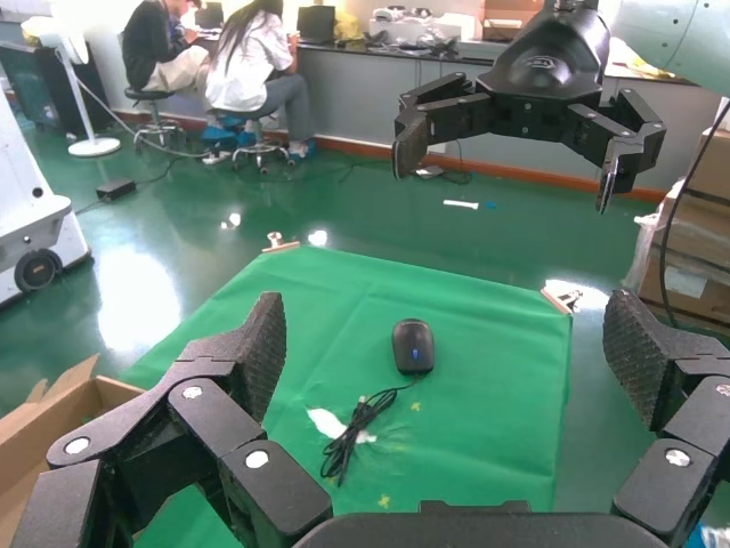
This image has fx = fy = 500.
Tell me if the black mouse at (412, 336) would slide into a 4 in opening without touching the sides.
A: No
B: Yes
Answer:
B
